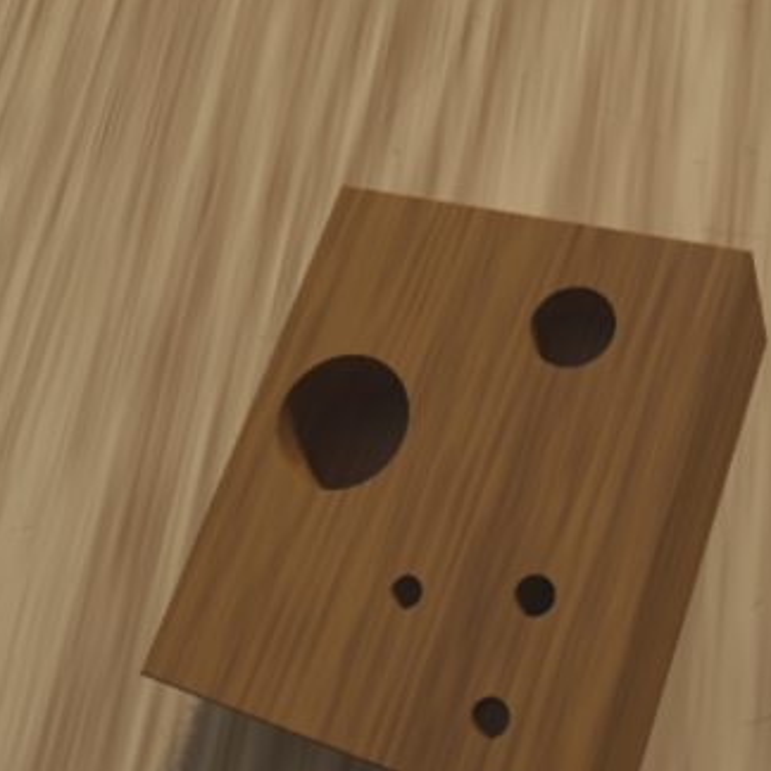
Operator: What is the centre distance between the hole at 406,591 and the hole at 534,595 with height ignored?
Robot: about 0.02 metres
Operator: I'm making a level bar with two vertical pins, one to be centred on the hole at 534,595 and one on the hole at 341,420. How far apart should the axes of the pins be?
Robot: about 0.04 metres
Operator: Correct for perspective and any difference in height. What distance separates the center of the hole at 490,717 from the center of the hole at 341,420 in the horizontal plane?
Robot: about 0.05 metres
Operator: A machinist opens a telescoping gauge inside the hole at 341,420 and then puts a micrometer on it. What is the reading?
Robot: about 0.02 metres
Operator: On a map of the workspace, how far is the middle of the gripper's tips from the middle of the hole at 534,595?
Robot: about 0.03 metres
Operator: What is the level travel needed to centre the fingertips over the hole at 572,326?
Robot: about 0.07 metres
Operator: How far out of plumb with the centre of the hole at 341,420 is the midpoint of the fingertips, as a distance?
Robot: about 0.07 metres
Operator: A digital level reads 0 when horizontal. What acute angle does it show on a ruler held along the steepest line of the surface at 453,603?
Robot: about 0 deg
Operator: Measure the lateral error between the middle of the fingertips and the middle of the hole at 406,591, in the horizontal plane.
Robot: about 0.04 metres
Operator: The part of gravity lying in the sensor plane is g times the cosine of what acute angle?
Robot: about 58 deg
